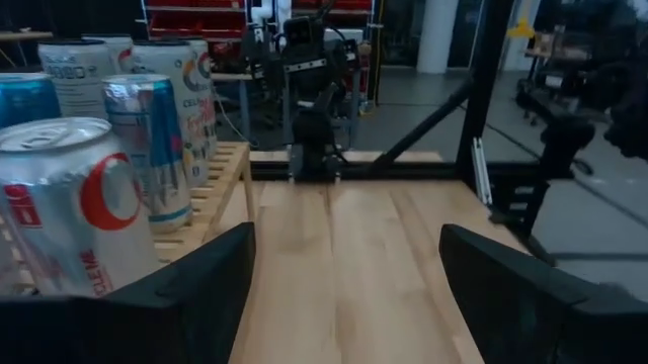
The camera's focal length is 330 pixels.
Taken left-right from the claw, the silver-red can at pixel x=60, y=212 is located 14.2 cm left.
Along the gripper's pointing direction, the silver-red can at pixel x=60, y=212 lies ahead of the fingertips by 5.0 cm.
